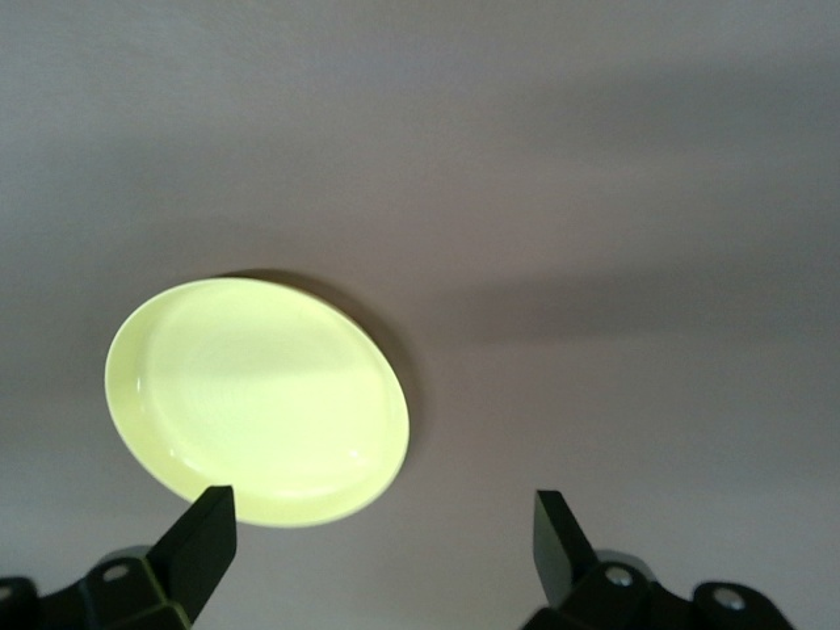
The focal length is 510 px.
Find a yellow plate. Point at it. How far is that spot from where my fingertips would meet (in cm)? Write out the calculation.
Where the fingertips would meet: at (389, 502), depth ≈ 16.4 cm
Yellow plate: at (243, 383), depth ≈ 31.4 cm
Ahead = object depth − fingertip depth = 31.4 − 16.4 = 15.0 cm
Right of the fingertips ≈ -10.1 cm
Down from the fingertips ≈ -1.8 cm
Total distance = √(ahead² + right² + down²) = √(15.0² + (-10.1)² + (-1.8)²) = 18.2 cm
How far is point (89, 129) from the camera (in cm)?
25.1
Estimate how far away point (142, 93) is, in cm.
24.2
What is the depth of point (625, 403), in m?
0.304
